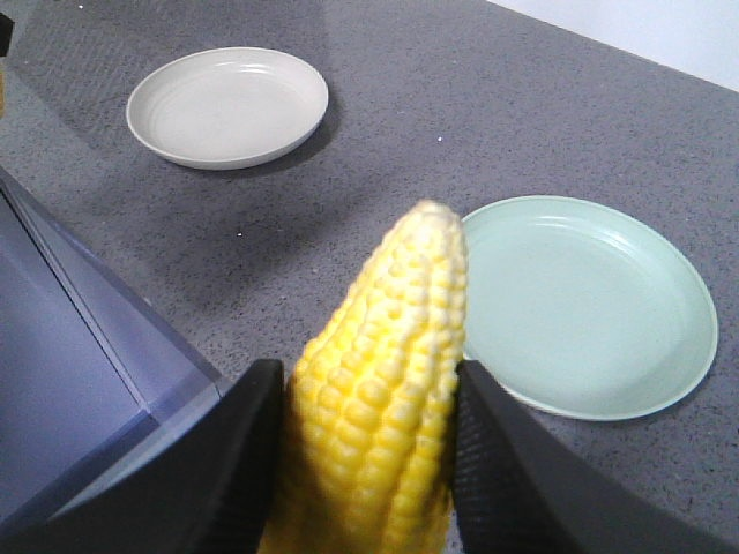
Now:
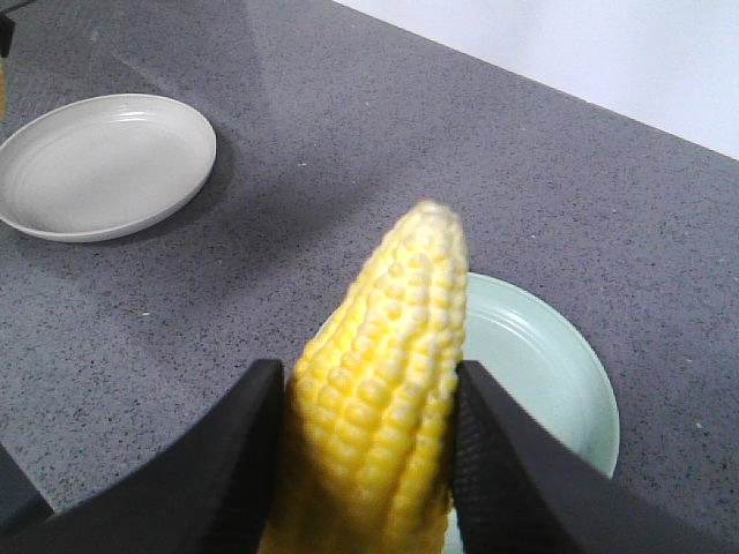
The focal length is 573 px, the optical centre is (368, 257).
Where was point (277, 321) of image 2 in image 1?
hidden
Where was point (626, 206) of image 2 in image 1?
[703, 149]
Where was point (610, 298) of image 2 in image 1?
[695, 224]
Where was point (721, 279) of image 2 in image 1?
out of view
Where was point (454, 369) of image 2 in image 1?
on the gripper
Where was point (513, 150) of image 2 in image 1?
[594, 102]
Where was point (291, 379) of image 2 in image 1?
on the gripper
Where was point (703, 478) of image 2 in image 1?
out of view
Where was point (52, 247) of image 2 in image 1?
[192, 176]
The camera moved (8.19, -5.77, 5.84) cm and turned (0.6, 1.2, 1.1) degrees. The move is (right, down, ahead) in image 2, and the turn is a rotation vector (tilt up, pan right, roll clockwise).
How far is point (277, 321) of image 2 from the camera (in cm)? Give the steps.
In image 1: hidden, so can't triangulate
Depth ≈ 41.8 cm
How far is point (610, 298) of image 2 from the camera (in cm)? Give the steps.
In image 1: (695, 224)
Lens distortion: small
With the camera's turn undone = (695, 224) rotated by (-0.6, -1.2, -1.1) degrees = (678, 224)
Parallax in y = 224 − 298 = -74 px
Pixels from centre = 224 − 257 = -33 px
Depth = (focal length × move down − pixels from centre × move ahead) ÷ parallax = (573 × (-5.77) − (-33) × 5.84) ÷ (-74) = (-3306.21 − (-192.72)) ÷ (-74) = -3113.49 ÷ (-74) = 42.1 cm
